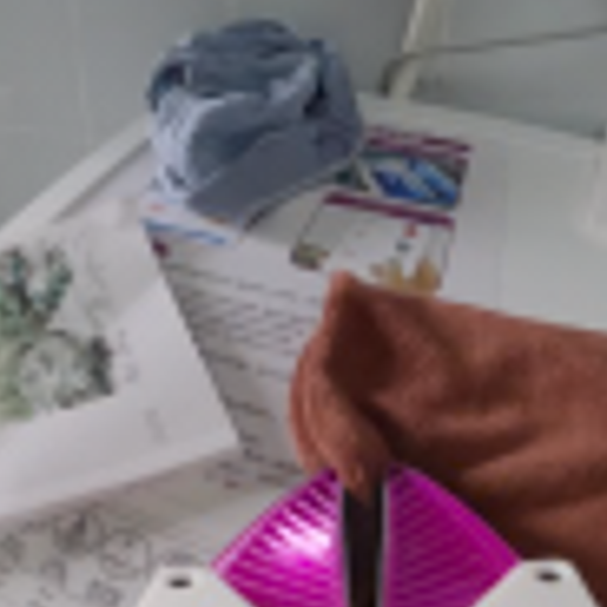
how far away is the spot at (418, 181) from the spot at (201, 451)
Answer in centimetres. Number only.
23.7

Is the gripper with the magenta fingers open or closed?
The gripper is closed.

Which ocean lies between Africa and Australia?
The Indian Ocean lies between Africa and Australia.

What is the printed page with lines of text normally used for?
Reading information

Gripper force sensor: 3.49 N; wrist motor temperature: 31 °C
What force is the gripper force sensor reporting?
3.49 N

How far apart are the crumpled blue-grey cloth at pixel (247, 115) and the spot at (16, 352) in real space, point to point, in centimetres? Number only.
19.7

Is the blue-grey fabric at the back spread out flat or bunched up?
The blue-grey fabric is bunched up.

